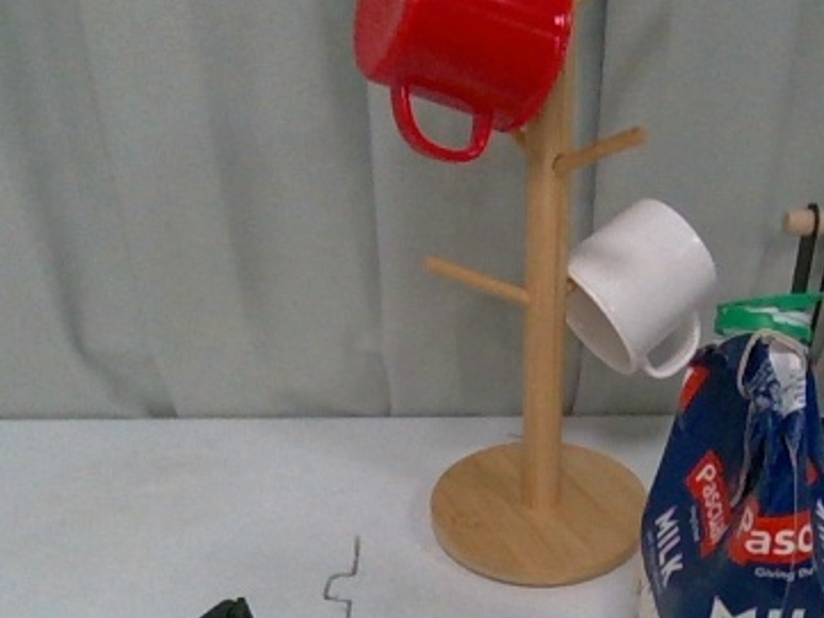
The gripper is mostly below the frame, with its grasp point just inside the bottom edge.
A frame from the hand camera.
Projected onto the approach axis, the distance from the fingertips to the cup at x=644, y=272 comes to 0.347 m.
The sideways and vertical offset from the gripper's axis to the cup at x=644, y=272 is 0.048 m right and 0.093 m down.
